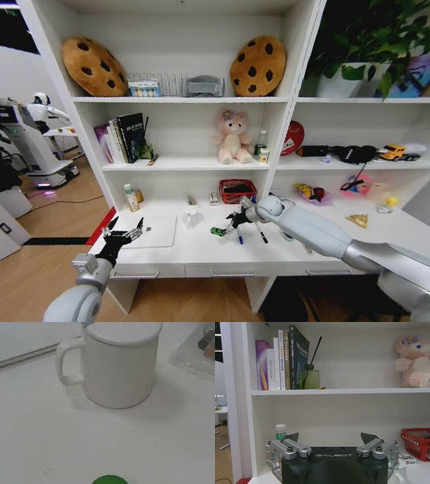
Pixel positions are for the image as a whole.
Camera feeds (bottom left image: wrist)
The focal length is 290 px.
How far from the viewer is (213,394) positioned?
0.381 meters

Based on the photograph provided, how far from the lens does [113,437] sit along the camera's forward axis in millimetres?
331

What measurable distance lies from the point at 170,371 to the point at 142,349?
0.113m

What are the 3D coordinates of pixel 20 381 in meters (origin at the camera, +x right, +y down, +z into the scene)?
(-0.114, -0.028, 0.388)

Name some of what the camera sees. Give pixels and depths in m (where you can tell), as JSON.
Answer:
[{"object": "clear packet", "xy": [213, 341]}, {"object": "white mug", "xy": [121, 356], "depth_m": 0.306}]

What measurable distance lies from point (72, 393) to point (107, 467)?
0.378 feet

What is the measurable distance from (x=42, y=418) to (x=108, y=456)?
9.4cm

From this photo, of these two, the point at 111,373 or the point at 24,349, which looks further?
the point at 24,349

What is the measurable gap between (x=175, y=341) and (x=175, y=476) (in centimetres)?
22.7

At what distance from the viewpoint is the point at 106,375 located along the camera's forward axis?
32.5cm

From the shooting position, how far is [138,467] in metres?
0.306

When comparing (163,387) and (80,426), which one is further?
(163,387)

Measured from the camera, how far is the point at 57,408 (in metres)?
0.358

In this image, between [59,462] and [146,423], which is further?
[146,423]

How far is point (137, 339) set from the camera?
296mm

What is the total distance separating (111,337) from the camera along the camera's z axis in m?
0.296

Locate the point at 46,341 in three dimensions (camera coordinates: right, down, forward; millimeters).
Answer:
(-86, -87, 429)

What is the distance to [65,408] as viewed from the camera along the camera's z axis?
1.175 ft
